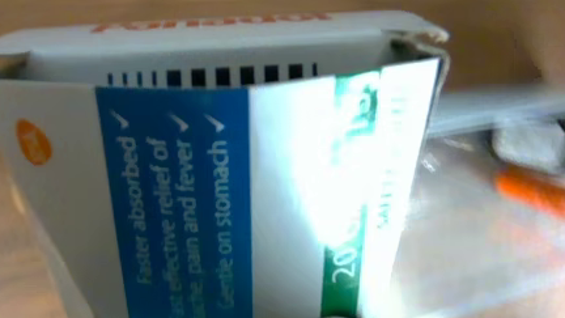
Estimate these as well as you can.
deeper object, the spot at 468,37 vs the spot at 521,221:
spot at 521,221
the spot at 115,22 camera depth (centimetres):
24.0
deeper of the spot at 539,245 and the spot at 529,174:
spot at 539,245
the spot at 502,213 depth (from camera) (centimetres):
45.0
distance camera to the spot at 468,272 (centimetres):
45.2
